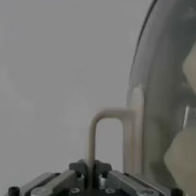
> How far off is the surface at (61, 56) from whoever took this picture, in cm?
49.8
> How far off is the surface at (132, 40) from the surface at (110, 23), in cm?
5.8
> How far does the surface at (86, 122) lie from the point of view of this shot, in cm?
48.6
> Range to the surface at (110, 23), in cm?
52.0
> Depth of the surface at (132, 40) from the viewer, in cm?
52.0
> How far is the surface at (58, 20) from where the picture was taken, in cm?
50.7
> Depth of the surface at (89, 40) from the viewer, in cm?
50.9
